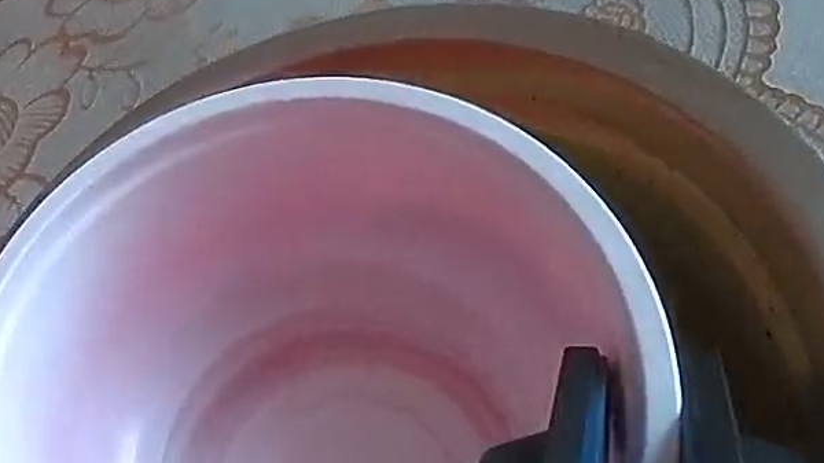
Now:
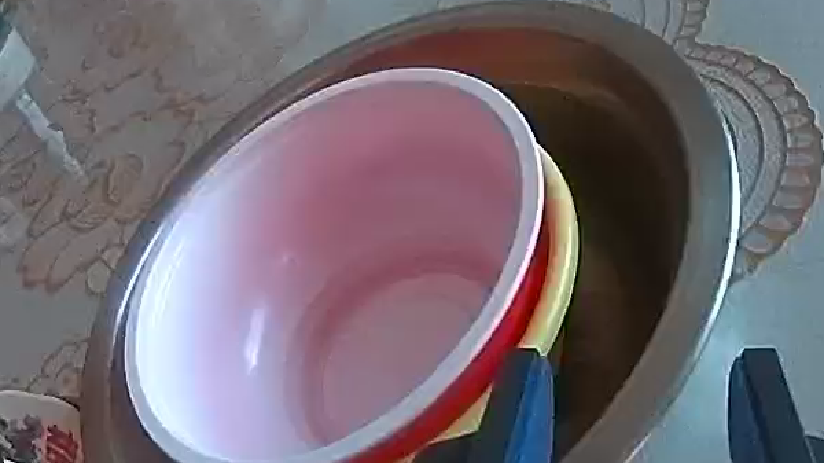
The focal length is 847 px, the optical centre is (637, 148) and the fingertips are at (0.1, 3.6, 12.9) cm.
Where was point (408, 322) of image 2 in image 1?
[326, 427]
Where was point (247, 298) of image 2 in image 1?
[123, 365]
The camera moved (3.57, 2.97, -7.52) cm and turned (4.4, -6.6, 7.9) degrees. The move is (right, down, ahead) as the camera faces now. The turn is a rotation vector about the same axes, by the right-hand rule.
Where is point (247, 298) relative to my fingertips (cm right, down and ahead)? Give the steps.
In image 1: (123, 365)
Lens distortion: too large to triangulate
Depth ≈ 21.3 cm
Right of the camera ≈ -10.7 cm
Down from the camera ≈ 4.1 cm
Offset = (right, down, depth) − fingertips = (-10.7, 4.1, 21.3) − (0.1, 3.6, 12.9) = (-10.8, 0.5, 8.4) cm
If I closed now, would that point be between the fingertips? no
